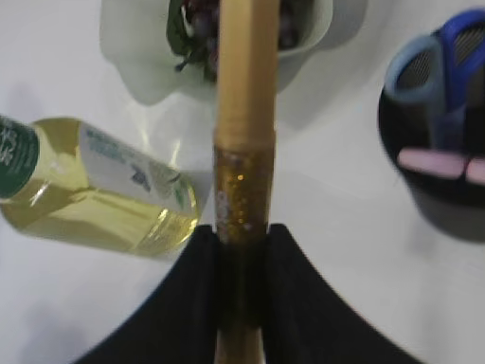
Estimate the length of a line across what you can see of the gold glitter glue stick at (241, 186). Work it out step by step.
Actual span ≈ 1.2 cm
Edges: (216, 186), (270, 188)
Span in the image = √((270 - 216)² + (188 - 186)²) = 54 px
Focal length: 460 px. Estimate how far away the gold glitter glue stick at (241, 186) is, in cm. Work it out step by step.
Distance = focal length · actual span / span in the image = 460 · 1.2 / 54 = 10.2 cm
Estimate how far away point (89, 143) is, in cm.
26.4
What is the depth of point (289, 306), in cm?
8.1
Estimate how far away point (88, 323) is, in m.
0.37
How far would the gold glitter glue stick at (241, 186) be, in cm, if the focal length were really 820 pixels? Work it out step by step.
Distance = focal length · actual span / span in the image = 820 · 1.2 / 54 = 18.2 cm
